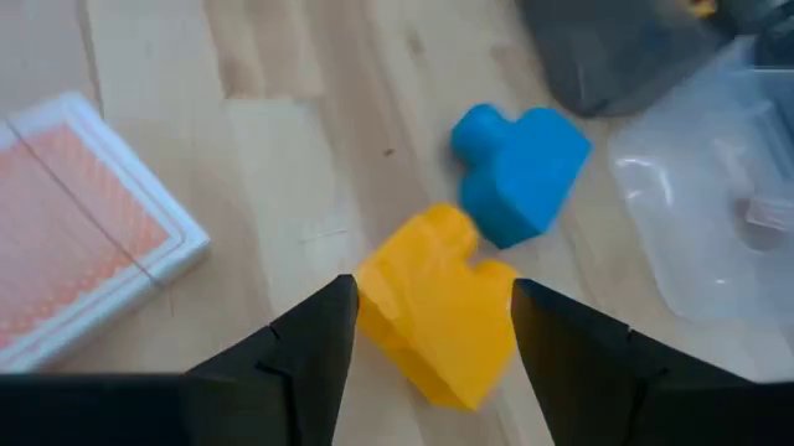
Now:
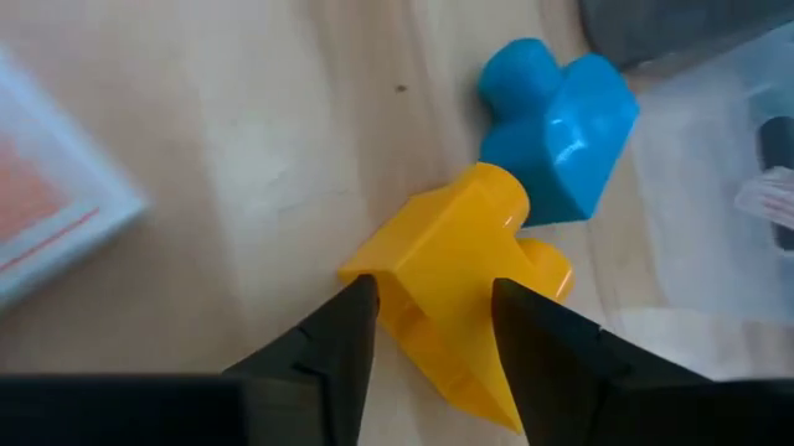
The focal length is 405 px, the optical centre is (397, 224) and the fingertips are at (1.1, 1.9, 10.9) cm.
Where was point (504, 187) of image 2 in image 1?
[452, 222]
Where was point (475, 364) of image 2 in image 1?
[435, 361]
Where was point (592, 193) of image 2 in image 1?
[545, 215]
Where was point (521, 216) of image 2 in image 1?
[471, 243]
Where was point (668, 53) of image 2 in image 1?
[627, 94]
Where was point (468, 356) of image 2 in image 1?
[429, 355]
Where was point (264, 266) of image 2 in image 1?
[290, 284]
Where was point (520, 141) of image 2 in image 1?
[483, 183]
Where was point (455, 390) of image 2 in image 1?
[430, 389]
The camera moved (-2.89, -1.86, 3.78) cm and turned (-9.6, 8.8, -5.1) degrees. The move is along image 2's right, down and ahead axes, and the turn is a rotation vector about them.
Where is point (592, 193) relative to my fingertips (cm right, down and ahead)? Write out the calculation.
Same point in image 1: (545, 215)
Lens distortion: small
Corrected for the turn = (545, 215) rotated by (9.6, -8.8, 5.1) degrees = (483, 158)
Shift in x = 483 - 592 = -109 px
Pixels from centre = 483 - 397 = 86 px
Depth = (focal length × move right - pixels from centre × move ahead) / shift = (405 × (-2.89) - 86 × 3.78) / (-109) = (-1170.45 - 325.08) / (-109) = -1495.53 / (-109) = 13.7 cm
Right of the camera = (x - centre x) × depth / focal length = (592 - 397) × 13.7 / 405 = 6.6 cm
Down from the camera = (y - centre y) × depth / focal length = (193 - 224) × 13.7 / 405 = -1.0 cm
From the fingertips = (right, down, depth) - fingertips = (6.6, -1.0, 13.7) - (1.1, 1.9, 10.9) = (5.5, -2.9, 2.8) cm
Between the fingers? no
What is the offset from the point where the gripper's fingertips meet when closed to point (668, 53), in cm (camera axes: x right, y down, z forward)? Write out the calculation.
Same point in image 1: (627, 94)
Lens distortion: small
Corrected for the turn = (627, 94) rotated by (9.6, -8.8, 5.1) degrees = (575, 46)
Shift in x = 575 - 668 = -93 px
Pixels from centre = 575 - 397 = 178 px
Depth = (focal length × move right - pixels from centre × move ahead) / shift = (405 × (-2.89) - 178 × 3.78) / (-93) = (-1170.45 - 672.84) / (-93) = -1843.29 / (-93) = 19.8 cm
Right of the camera ≈ 13.4 cm
Down from the camera ≈ -8.5 cm
From the fingertips = (right, down, depth) - fingertips = (13.4, -8.5, 19.8) - (1.1, 1.9, 10.9) = (12.3, -10.4, 8.9) cm
Between the fingers? no
